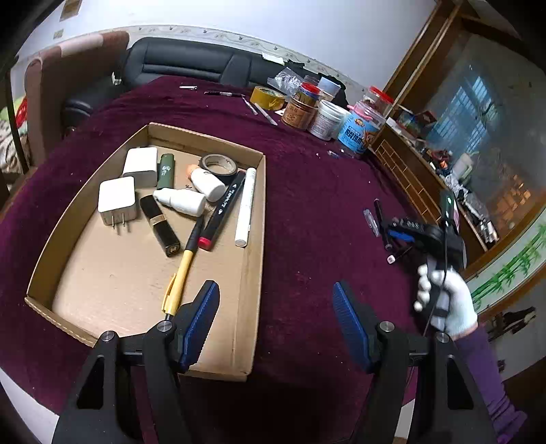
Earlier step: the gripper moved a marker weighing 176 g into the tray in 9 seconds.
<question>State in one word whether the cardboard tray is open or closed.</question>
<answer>Open</answer>
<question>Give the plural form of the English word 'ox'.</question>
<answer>Oxen</answer>
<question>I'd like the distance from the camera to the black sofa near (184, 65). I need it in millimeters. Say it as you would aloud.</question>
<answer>nine hundred eighty-three millimetres</answer>
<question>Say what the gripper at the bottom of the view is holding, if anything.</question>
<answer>The gripper is not holding anything.</answer>
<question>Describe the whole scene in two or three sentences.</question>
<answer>A divided cardboard tray holding small items, including white plugs and pens, sits on a table with a dark purple cloth. Jars and other containers stand at the far edge, and a hand with a black device is visible on the right. Black gripper fingers reach in from the bottom of the view.</answer>
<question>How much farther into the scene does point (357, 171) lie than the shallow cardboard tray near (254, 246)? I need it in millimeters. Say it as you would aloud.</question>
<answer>three hundred six millimetres</answer>
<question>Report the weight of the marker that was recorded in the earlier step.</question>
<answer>176 g</answer>
